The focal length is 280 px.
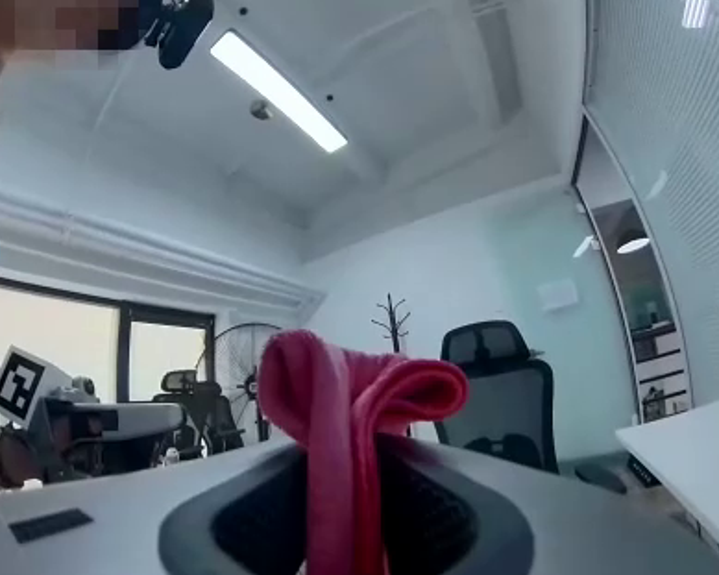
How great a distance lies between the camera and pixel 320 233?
11.722ft

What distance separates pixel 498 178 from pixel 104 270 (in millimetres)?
3545

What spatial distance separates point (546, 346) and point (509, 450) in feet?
4.55

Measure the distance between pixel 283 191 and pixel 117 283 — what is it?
7.007ft

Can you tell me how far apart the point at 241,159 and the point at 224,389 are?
2367mm

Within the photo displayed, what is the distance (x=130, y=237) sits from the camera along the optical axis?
1552 mm

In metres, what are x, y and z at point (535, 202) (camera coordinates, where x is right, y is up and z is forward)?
(1.566, 0.772, 2.209)

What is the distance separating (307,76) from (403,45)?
2.772 ft

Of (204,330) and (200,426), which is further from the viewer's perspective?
(204,330)

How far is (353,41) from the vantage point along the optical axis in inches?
71.69

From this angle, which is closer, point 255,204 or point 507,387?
point 507,387

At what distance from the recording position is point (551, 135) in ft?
6.54

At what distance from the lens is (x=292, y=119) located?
182.2cm

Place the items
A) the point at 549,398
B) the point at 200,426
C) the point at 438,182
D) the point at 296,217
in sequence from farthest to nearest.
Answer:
the point at 296,217
the point at 438,182
the point at 200,426
the point at 549,398

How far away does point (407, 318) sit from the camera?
2614mm

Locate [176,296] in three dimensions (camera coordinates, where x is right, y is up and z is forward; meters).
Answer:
(-1.692, -0.073, 2.302)

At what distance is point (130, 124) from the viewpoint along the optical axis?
192.1 cm

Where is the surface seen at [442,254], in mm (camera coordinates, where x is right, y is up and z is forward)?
(792, 321, 2589)

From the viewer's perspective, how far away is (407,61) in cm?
203.8

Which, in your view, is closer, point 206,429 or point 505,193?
point 206,429

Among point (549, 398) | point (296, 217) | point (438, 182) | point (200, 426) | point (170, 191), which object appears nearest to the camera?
point (549, 398)

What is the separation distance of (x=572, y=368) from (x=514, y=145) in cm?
217.4

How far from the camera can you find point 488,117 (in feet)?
8.18
